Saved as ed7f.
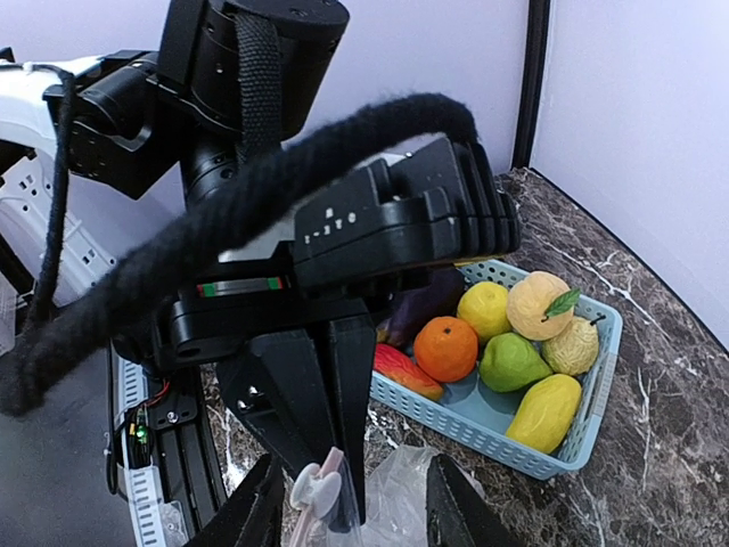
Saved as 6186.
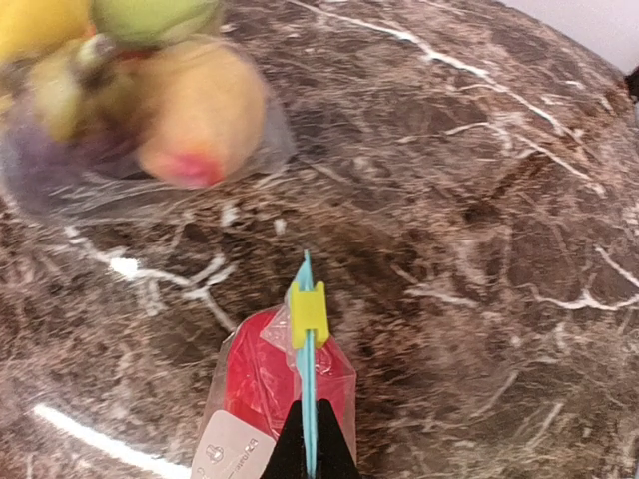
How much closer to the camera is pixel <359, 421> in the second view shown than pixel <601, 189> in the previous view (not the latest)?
43.9 cm.
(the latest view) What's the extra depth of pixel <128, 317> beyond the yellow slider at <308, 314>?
9.4 cm.
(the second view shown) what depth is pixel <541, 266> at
20.1 cm.
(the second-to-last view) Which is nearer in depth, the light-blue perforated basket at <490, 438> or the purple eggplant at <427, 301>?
The light-blue perforated basket.
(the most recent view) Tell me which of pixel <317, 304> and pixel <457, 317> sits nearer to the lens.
Pixel <317, 304>.
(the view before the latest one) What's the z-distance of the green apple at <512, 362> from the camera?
38.6 cm.
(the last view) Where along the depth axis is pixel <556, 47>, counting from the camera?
26.8 cm.
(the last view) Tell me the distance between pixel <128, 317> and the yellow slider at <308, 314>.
14.4 cm.
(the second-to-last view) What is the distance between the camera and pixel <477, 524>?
6.1 cm.
